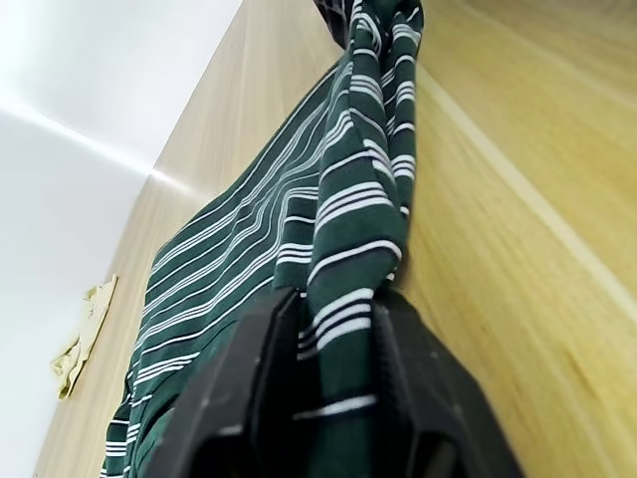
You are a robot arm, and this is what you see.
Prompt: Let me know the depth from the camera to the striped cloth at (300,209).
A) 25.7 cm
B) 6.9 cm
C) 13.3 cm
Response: C

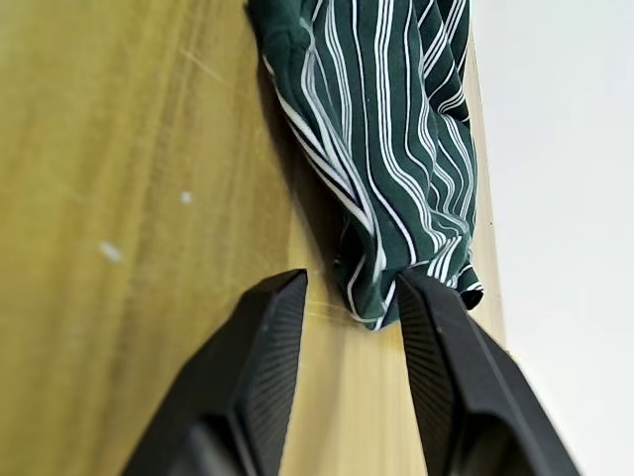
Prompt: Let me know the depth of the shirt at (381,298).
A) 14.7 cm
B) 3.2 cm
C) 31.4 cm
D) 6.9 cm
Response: A

